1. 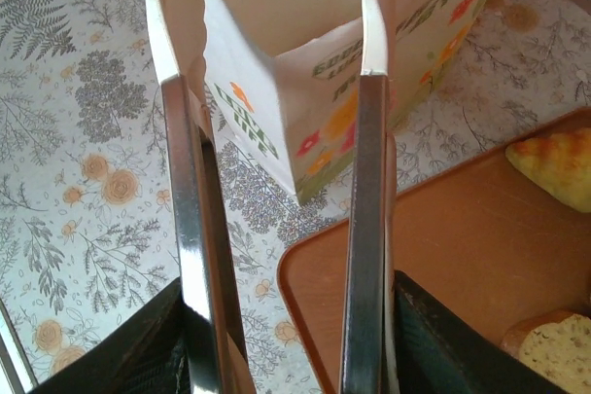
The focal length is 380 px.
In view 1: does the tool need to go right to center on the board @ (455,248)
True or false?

true

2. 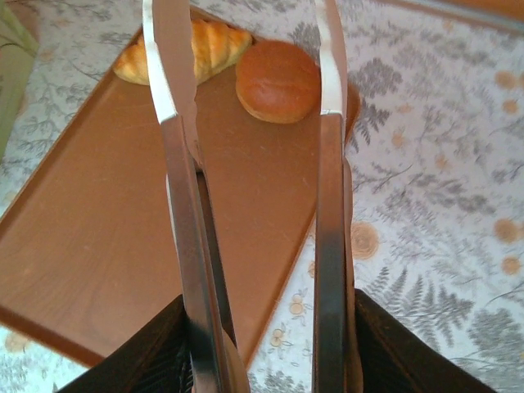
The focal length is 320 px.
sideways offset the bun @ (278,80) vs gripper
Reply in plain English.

0.5 inches to the right to line up with the bun @ (278,80).

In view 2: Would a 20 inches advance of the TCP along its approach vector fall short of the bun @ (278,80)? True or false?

false

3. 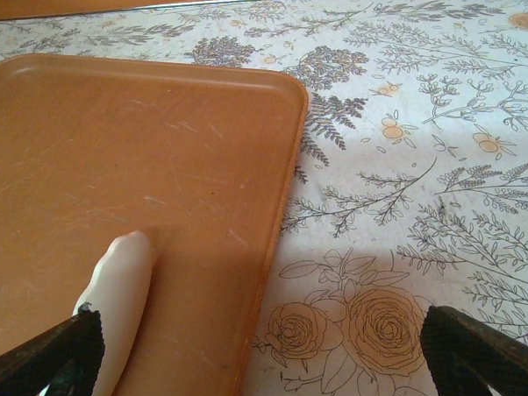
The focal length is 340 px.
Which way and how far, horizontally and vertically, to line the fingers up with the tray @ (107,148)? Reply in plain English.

The offset is 4.0 inches to the left and 0.3 inches up.

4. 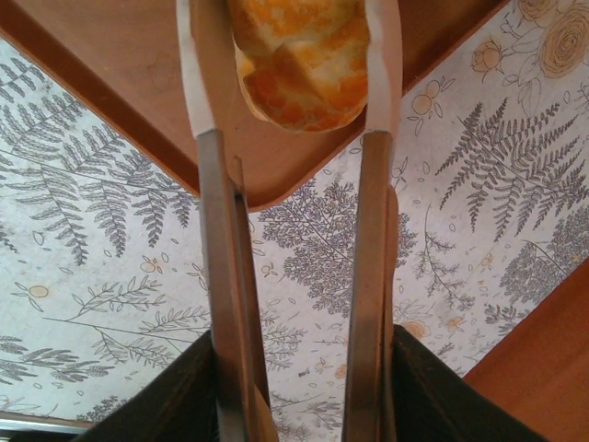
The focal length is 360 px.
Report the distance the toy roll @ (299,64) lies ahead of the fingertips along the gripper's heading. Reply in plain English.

Looks like 2.7 inches.

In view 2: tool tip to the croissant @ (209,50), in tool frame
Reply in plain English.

2.4 inches to the left, 2.4 inches up and 11.7 inches forward to get there.

